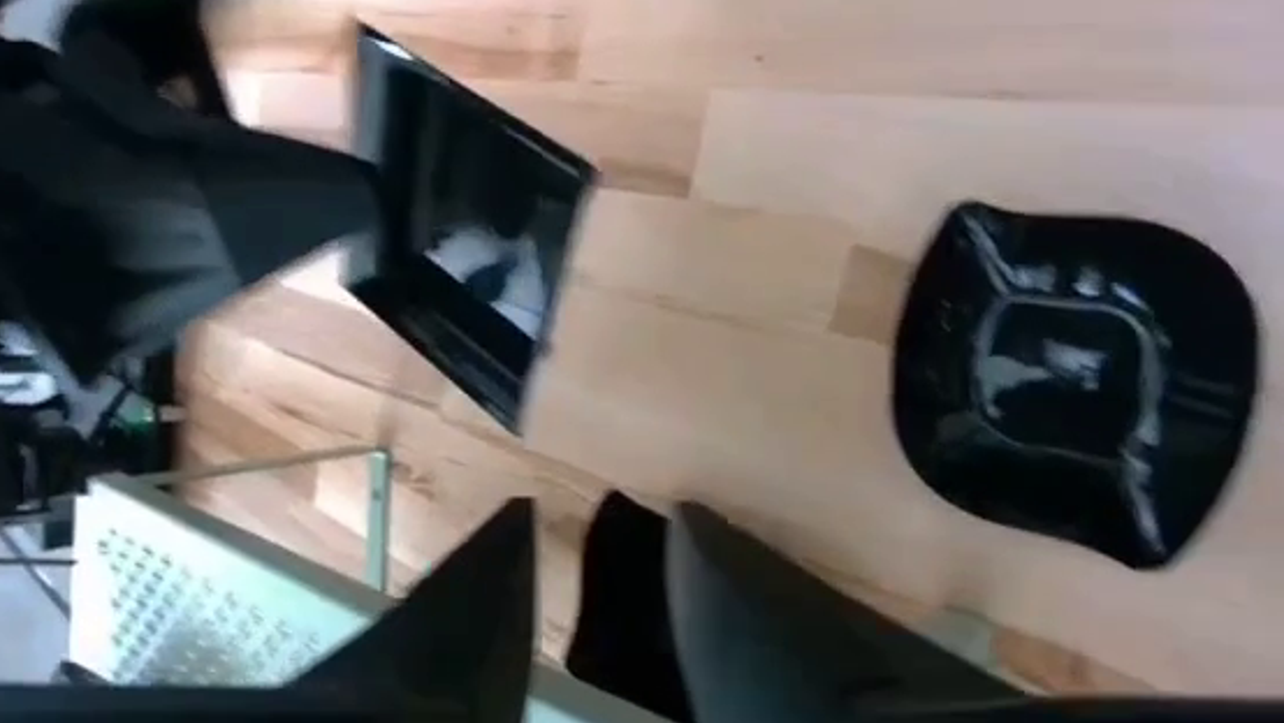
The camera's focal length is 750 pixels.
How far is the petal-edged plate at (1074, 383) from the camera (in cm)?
22.3
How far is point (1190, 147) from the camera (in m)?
0.22
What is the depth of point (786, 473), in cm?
30.3
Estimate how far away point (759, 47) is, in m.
0.30
